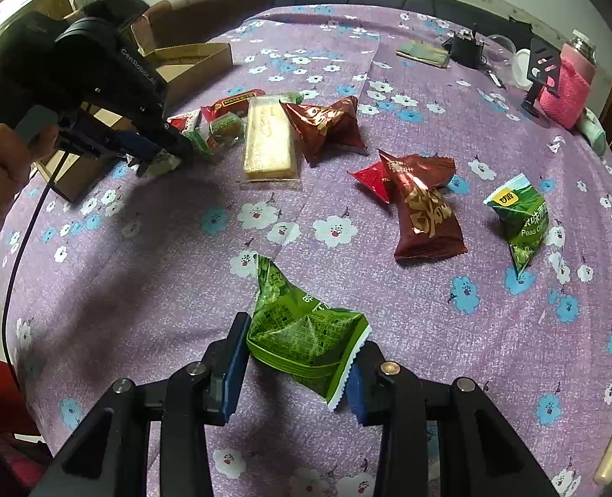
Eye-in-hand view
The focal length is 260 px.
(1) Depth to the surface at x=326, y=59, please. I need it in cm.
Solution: 28.0 centimeters
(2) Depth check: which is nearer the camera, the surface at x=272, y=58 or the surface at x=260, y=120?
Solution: the surface at x=260, y=120
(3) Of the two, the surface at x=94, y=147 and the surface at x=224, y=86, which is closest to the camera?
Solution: the surface at x=94, y=147
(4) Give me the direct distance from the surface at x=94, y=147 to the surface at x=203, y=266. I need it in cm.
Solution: 14.3 centimeters
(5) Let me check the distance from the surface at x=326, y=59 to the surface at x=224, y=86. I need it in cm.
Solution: 14.1 centimeters
